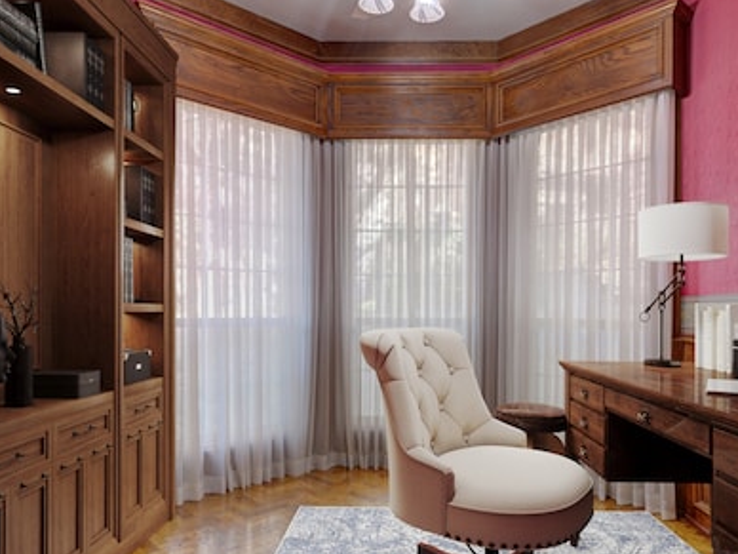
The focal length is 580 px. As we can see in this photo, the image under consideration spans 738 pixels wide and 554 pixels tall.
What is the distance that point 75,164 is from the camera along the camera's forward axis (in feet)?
8.93

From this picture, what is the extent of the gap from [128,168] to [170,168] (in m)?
0.23

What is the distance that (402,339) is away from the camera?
2.23 metres

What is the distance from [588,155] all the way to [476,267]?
1.04 meters

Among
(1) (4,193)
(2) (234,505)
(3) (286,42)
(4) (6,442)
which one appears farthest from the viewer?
(3) (286,42)

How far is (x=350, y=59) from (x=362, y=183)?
865 millimetres

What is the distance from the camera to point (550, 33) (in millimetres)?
3809

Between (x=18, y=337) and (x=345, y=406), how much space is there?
7.56 ft

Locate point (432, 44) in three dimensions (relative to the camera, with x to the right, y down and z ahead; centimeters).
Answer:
(45, -162, 416)

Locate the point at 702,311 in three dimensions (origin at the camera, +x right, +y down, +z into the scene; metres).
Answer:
(1.45, 0.15, 2.43)

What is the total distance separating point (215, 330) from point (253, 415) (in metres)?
0.62

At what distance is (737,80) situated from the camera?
2742mm

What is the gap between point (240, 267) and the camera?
12.3 ft

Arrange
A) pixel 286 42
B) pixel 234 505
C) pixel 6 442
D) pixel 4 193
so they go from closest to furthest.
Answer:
pixel 6 442, pixel 4 193, pixel 234 505, pixel 286 42

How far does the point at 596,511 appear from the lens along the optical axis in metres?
3.15

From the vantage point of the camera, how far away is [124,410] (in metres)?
2.70

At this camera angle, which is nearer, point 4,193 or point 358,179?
point 4,193

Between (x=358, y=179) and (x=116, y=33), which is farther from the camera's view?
(x=358, y=179)

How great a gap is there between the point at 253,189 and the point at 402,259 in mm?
1107

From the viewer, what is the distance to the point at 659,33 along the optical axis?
3.19 meters

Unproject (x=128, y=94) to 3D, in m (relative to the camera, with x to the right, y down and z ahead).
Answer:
(-1.17, -0.89, 3.00)

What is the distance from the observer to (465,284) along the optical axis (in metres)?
4.07

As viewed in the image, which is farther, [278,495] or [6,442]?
[278,495]
